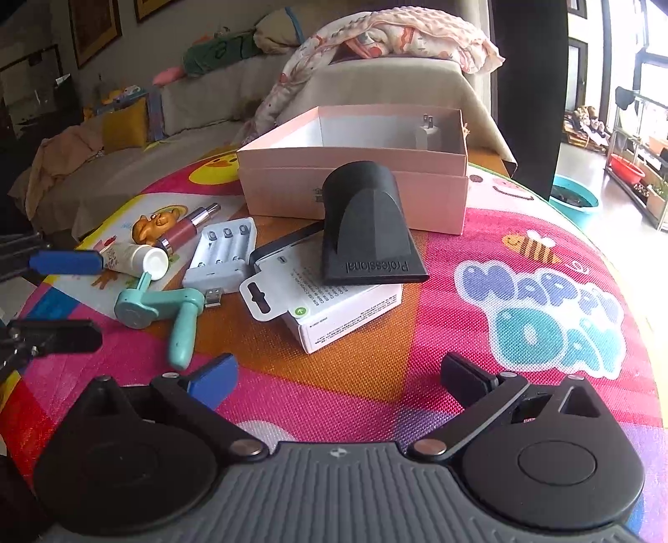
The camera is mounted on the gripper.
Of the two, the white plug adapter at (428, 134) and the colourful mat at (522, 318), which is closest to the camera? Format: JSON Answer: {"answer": "colourful mat"}
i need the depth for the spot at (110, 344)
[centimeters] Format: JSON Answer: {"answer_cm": 18.0}
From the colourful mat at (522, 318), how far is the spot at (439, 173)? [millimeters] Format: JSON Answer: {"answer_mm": 115}
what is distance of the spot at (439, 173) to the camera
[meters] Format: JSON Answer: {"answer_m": 0.206}
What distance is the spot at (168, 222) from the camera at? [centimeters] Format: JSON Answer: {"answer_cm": 26.2}
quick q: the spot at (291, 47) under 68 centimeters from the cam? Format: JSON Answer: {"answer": false}
